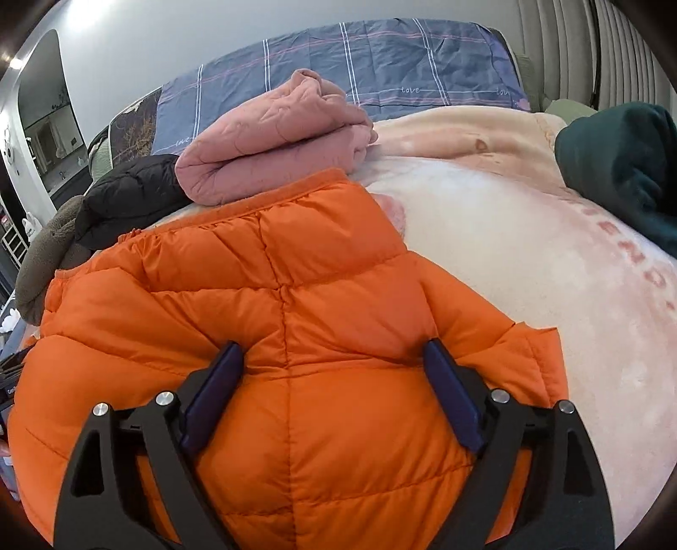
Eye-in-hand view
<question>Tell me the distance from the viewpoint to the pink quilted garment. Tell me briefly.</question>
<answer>The pink quilted garment appears at a camera distance of 235 mm.</answer>
